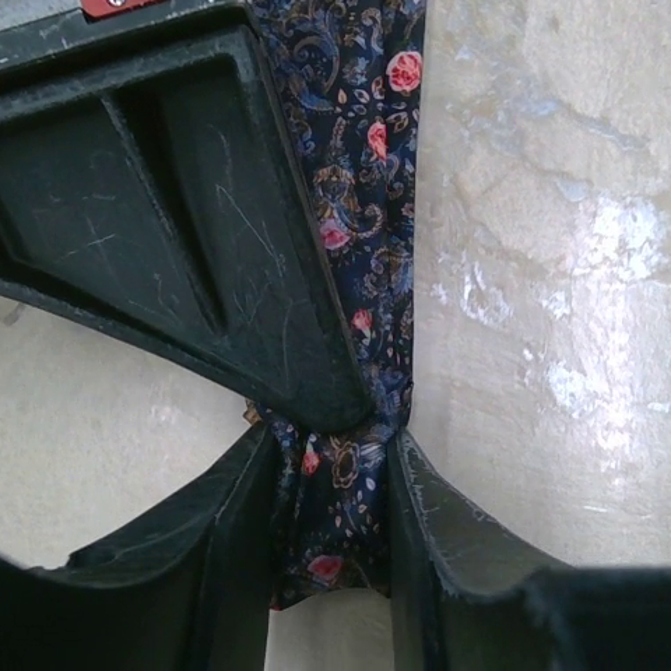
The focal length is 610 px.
<question>Does the direction the gripper faces take it within 30 mm of the fabric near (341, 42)? Reply YES or NO.</question>
<answer>NO</answer>
<question>After a 50 mm push forward along its pointing axis, is the end effector still shy of the fabric? Reply YES or NO.</question>
<answer>YES</answer>
